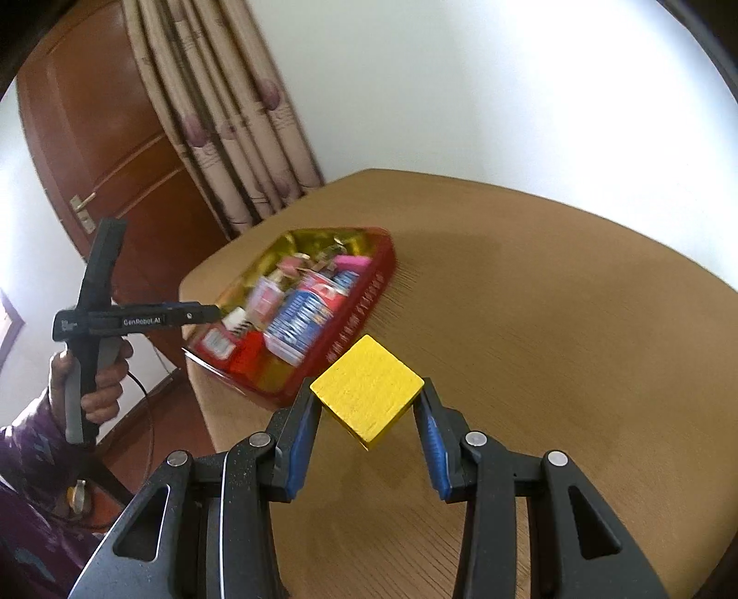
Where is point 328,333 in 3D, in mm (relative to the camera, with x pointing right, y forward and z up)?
(-34, 237, -19)

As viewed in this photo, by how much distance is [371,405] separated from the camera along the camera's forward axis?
0.098 metres

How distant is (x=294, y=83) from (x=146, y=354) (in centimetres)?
122.9

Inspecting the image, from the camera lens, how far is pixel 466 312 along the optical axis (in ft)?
0.914

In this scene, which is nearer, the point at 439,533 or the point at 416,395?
the point at 416,395

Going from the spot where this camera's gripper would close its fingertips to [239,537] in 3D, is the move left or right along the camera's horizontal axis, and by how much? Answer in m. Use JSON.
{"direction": "left", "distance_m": 0.028}

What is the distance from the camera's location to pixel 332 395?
10.0cm

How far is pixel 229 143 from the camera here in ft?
2.300

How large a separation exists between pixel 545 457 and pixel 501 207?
42.8 centimetres

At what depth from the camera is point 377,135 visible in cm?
56.5

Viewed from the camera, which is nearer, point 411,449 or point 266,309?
point 411,449

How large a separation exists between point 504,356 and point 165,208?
1.114 meters

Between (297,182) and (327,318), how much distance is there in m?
0.833

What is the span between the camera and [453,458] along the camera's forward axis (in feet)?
0.230

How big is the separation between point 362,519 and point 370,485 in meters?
0.028

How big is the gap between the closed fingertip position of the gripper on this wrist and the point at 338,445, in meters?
0.118

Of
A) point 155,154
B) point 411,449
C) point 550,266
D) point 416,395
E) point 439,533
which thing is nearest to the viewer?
point 416,395

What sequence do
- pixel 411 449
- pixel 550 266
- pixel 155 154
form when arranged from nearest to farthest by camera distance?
1. pixel 411 449
2. pixel 550 266
3. pixel 155 154

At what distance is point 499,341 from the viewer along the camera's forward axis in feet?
0.791

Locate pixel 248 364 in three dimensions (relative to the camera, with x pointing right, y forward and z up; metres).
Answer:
(-0.123, 0.272, -0.055)

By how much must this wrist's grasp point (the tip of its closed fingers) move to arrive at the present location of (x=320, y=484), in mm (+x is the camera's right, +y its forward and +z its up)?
(-39, 63, -101)

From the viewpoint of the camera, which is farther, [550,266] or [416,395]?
[550,266]

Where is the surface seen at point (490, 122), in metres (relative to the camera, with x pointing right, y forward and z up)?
(0.194, 0.346, 0.299)

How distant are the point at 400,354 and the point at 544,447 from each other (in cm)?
15.3

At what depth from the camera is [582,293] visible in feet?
0.809

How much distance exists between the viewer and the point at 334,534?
0.519 ft

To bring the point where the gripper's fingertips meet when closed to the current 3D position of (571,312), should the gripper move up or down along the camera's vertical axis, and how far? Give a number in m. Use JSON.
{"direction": "up", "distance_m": 0.035}
